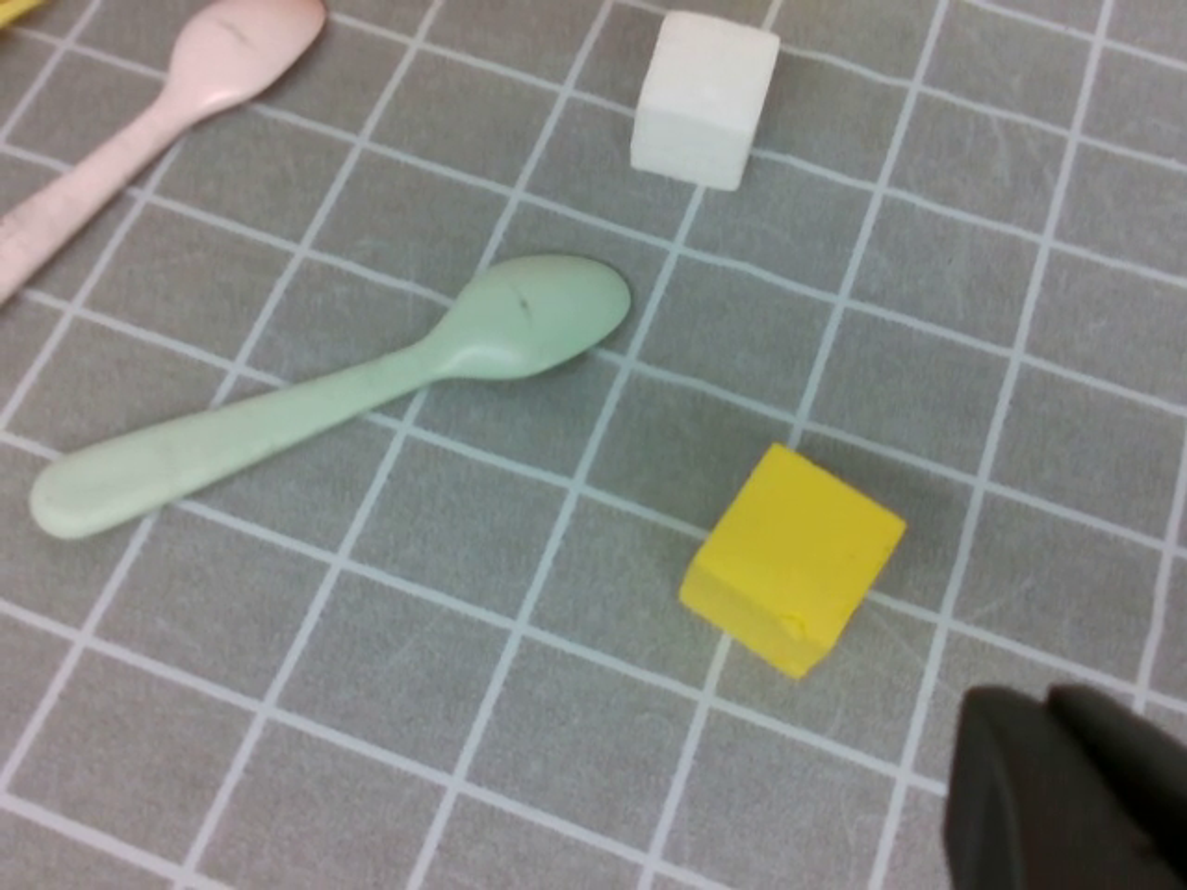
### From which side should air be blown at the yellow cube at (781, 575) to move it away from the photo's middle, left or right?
Left

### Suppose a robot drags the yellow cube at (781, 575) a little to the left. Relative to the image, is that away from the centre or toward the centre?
Toward the centre

